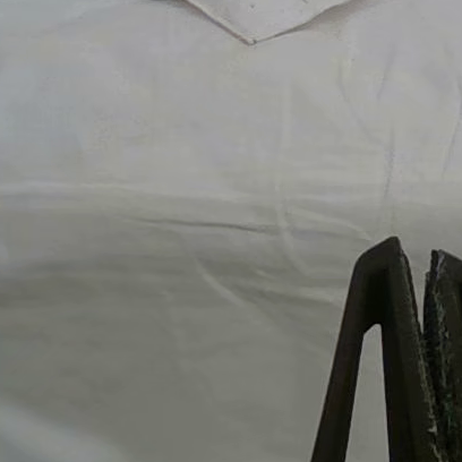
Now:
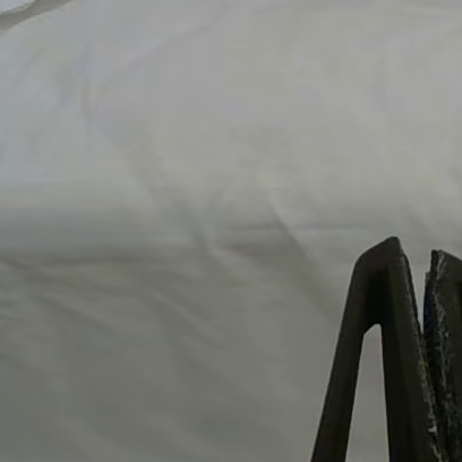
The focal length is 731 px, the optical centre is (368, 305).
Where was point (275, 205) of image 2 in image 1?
out of view
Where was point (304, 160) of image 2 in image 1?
out of view
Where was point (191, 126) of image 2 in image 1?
out of view
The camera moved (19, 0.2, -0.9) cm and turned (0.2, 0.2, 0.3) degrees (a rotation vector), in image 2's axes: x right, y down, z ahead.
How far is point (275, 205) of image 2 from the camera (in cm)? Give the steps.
In image 1: out of view, so can't triangulate
Depth ≈ 34.7 cm
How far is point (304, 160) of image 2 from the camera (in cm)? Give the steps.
In image 1: out of view, so can't triangulate
Depth ≈ 35.1 cm
